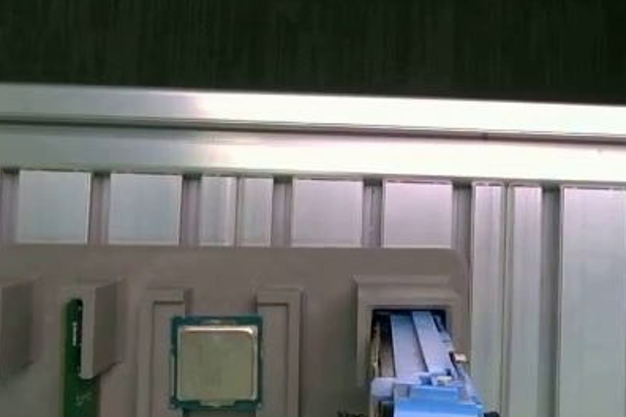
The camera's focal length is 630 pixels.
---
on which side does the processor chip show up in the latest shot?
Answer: left
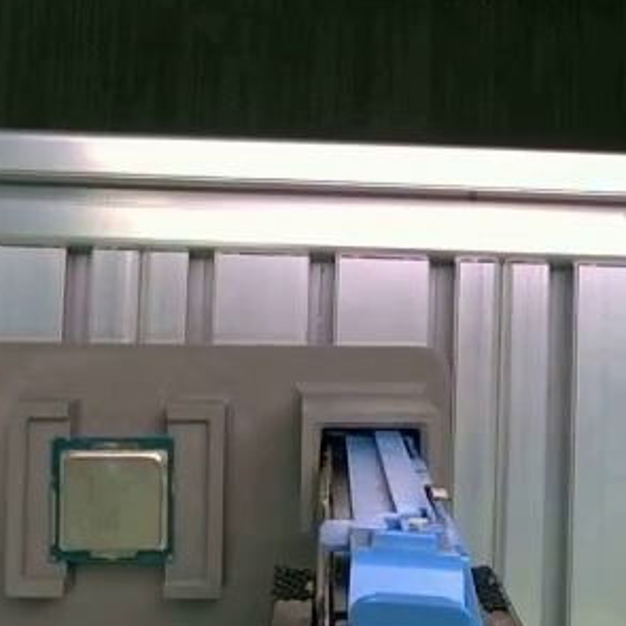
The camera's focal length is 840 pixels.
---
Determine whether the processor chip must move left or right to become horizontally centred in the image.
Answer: right
